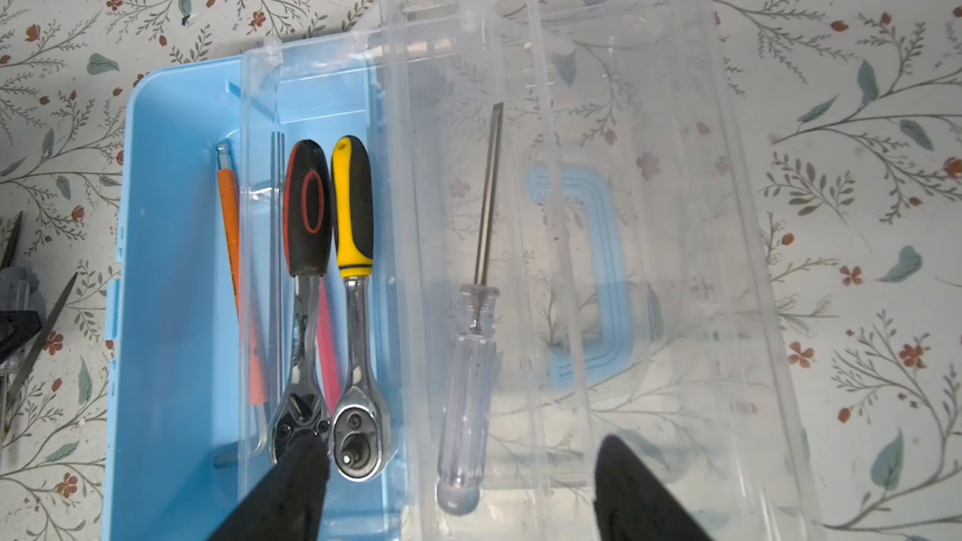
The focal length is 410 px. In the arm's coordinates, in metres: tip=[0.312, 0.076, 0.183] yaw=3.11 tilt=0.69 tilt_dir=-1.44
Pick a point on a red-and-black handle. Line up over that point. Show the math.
Red-and-black handle: pixel (306, 182)
Spot straight below the gripper: (476, 409)
Gap right in the picture: about -0.084 m
Gap up in the picture: about 0.092 m
Picture right, in the arm's axes = (cos(yaw), sin(yaw)) = (cos(3.11), sin(3.11)) = (-1.000, 0.032)
Picture up, in the arm's axes = (-sin(yaw), cos(yaw)) = (-0.032, -1.000)
Move = gap right * picture right + gap up * picture up = -0.084 * (-1.000, 0.032) + 0.092 * (-0.032, -1.000) = (0.081, -0.095) m
Target = tip + move = (0.312, 0.076) + (0.081, -0.095) = (0.393, -0.019) m
Length of the move = sqrt(0.081^2 + (-0.095)^2) = 0.125 m
Already lined up (within 0.02 m)? 0.125 >= 0.02, so no
